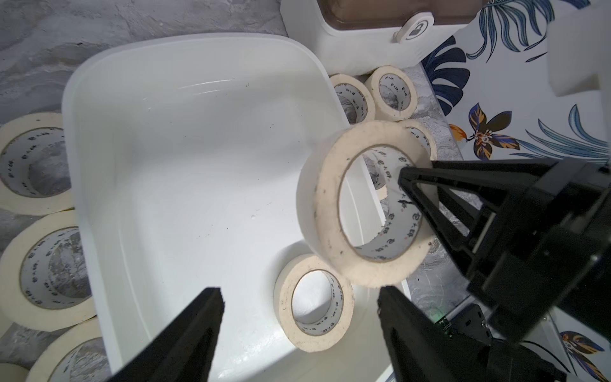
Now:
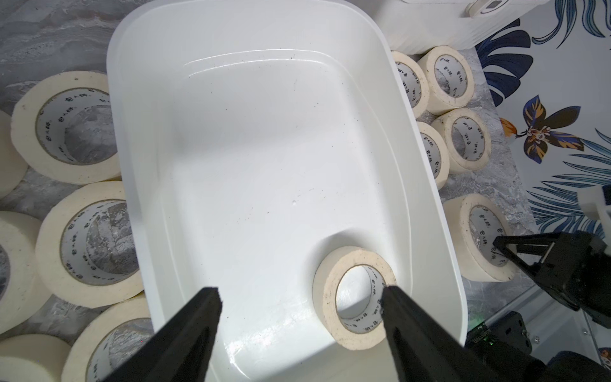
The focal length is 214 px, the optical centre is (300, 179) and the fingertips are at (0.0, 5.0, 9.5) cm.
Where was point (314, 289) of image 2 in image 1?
[274, 297]
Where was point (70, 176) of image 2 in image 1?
[31, 208]
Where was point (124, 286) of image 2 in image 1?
[82, 308]
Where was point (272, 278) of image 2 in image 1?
[233, 290]
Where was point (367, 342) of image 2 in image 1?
[325, 343]
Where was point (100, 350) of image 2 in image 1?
[59, 373]
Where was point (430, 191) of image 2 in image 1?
[371, 199]
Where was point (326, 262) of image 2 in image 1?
[285, 271]
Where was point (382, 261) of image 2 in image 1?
[336, 265]
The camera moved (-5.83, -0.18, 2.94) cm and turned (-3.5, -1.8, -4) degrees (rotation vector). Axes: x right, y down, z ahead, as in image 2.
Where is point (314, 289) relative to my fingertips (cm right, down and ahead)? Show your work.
Match in image 1: (274, 297)
Lens distortion: small
Without the rotation = (274, 297) rotated by (3.5, 1.8, 4) degrees = (274, 278)
Disparity in x = 274 - 314 = -40 px
Pixels from centre = 274 - 300 = -26 px
Depth = (focal length × move right - pixels from centre × move ahead) / disparity = (214 × (-5.83) - (-26) × 2.94) / (-40) = (-1247.62 - (-76.44)) / (-40) = -1171.18 / (-40) = 29.3 cm
Right of the camera ≈ 1.9 cm
Down from the camera ≈ 14.0 cm
Offset = (right, down, depth) - fingertips = (1.9, 14.0, 29.3) - (0.0, 5.0, 9.5) = (1.9, 9.0, 19.8) cm
Is that point where the fingertips would close? no
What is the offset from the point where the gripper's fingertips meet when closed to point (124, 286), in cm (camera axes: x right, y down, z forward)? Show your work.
Match in image 1: (82, 308)
Lens distortion: small
Without the rotation = (82, 308) rotated by (3.5, 1.8, 4) degrees = (94, 273)
Disparity in x = 94 - 124 = -30 px
Pixels from centre = 94 - 300 = -206 px
Depth = (focal length × move right - pixels from centre × move ahead) / disparity = (214 × (-5.83) - (-206) × 2.94) / (-30) = (-1247.62 - (-605.64)) / (-30) = -641.98 / (-30) = 21.4 cm
Right of the camera ≈ -17.6 cm
Down from the camera ≈ 10.2 cm
Offset = (right, down, depth) - fingertips = (-17.6, 10.2, 21.4) - (0.0, 5.0, 9.5) = (-17.6, 5.2, 11.9) cm
Is that point where the fingertips would close? no
